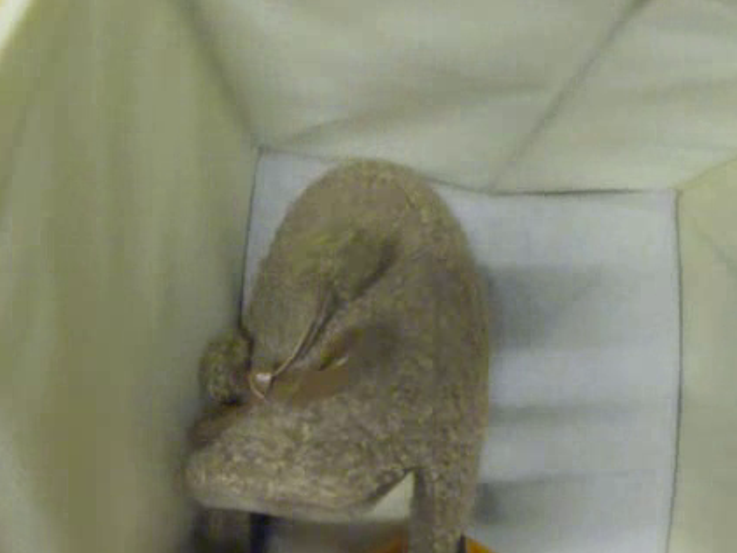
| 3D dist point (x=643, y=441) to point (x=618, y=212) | 4.4 inches |
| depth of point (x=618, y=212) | 8.8 inches |
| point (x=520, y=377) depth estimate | 8.3 inches |
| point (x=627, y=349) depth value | 8.4 inches |
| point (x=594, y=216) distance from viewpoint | 8.8 inches |
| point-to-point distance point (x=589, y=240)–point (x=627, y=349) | 2.1 inches |
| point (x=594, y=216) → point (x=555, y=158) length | 2.1 inches |
